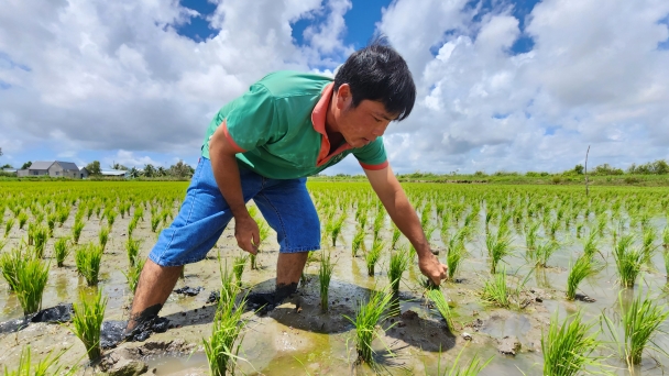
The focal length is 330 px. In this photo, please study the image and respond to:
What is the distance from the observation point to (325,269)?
2094mm

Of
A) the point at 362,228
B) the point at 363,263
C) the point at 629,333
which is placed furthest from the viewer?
the point at 362,228

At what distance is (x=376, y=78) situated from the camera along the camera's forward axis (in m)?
1.40

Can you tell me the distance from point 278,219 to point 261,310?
59 centimetres

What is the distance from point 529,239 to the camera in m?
3.78

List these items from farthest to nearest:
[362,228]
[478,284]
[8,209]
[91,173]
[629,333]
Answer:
[91,173] → [8,209] → [362,228] → [478,284] → [629,333]

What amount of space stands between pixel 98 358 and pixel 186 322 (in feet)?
1.61

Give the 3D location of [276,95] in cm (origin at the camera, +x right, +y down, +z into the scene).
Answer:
(-27, -43, 153)

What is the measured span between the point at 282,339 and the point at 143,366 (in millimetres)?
629

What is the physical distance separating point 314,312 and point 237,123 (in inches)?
49.3

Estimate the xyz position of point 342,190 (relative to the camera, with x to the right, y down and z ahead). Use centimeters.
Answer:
(39, 13, 1559)

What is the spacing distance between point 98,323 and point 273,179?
1.17 metres

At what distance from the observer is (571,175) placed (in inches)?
1425

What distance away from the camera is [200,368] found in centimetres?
145

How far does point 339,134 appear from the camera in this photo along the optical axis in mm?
1804

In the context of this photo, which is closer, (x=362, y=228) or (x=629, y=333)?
(x=629, y=333)

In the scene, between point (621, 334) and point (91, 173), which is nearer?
point (621, 334)

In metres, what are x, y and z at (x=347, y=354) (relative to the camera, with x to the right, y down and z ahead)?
(0.06, 0.81, 1.61)

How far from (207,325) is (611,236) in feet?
17.8

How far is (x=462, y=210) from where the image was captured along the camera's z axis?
7.38 metres

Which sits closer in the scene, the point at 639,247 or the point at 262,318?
the point at 262,318

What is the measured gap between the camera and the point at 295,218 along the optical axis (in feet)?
7.38

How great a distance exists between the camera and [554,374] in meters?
1.29
